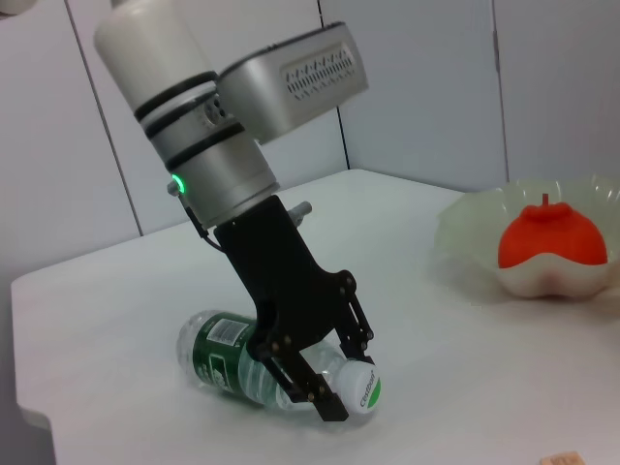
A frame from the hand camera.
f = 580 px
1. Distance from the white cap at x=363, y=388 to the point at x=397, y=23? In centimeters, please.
My estimate is 62 cm.
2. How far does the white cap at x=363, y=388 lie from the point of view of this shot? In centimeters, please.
Somewhere near 39 cm.
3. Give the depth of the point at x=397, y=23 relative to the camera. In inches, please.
The point at x=397, y=23 sits about 33 in away.
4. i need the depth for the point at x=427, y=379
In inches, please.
18 in or so.
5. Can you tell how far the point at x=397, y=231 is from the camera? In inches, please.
It's roughly 30 in from the lens.
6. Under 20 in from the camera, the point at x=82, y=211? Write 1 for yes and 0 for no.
0
